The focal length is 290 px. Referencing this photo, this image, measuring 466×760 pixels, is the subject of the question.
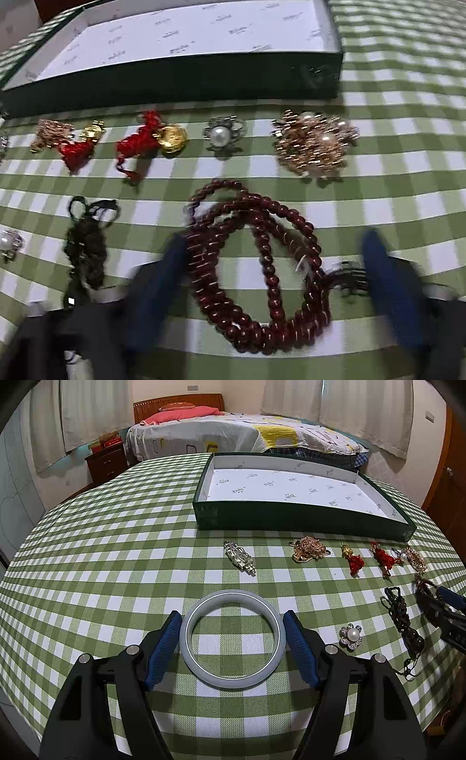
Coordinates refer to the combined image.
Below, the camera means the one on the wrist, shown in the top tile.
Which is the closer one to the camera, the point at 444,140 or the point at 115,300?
the point at 115,300

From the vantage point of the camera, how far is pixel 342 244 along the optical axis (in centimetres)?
12.2

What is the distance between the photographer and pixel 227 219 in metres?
0.135

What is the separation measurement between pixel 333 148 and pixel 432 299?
0.303 ft

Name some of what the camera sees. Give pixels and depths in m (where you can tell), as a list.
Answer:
- dark red bead necklace (257, 266)
- large gold pearl brooch (314, 143): 0.142 m

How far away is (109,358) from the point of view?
5.9 cm

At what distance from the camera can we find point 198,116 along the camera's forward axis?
7.24 inches

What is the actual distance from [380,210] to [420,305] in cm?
7.1

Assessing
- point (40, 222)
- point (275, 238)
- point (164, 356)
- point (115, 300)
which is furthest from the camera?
point (40, 222)

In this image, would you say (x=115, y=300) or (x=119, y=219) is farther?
(x=119, y=219)

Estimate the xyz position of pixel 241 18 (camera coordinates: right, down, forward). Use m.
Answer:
(0.004, -0.179, 0.267)

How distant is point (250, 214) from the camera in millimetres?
134

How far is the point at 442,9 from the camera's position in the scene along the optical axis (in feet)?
0.877

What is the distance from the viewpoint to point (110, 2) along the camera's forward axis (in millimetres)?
318

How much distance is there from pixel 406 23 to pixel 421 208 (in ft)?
0.810

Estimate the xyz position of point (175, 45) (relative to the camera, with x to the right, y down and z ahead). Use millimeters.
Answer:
(-59, -135, 249)

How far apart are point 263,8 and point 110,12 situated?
22.3 cm

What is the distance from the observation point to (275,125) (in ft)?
0.544
